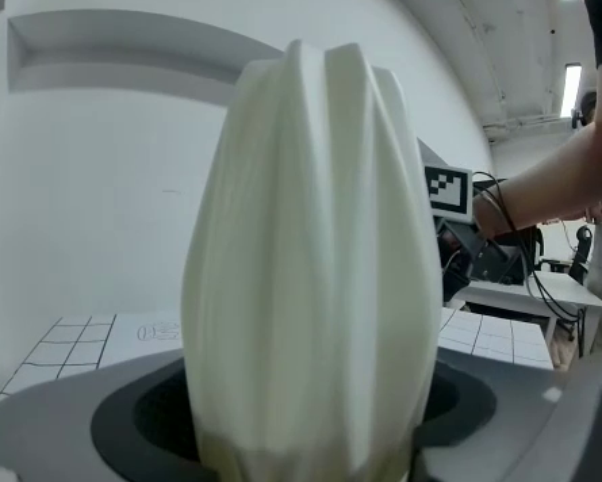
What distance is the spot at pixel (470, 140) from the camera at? 178.9 cm.
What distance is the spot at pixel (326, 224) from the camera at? 6.6 cm.
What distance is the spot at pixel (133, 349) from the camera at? 22.7 cm.
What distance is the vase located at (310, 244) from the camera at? 6.5 cm.
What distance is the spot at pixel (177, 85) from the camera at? 47.1 cm.
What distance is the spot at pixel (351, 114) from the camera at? 7.2 cm.
